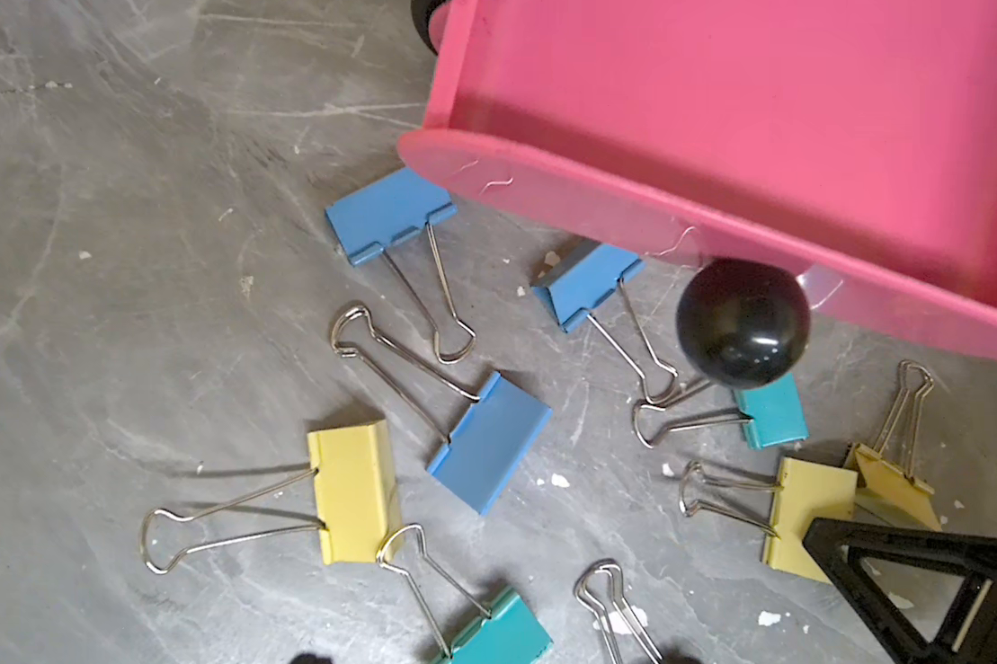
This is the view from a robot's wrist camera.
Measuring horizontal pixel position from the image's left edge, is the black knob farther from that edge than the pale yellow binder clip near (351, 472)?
yes

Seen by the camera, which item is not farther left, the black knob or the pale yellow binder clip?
the black knob

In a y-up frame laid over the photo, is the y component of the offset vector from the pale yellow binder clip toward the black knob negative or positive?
positive

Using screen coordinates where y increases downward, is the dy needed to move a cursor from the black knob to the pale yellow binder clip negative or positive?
positive

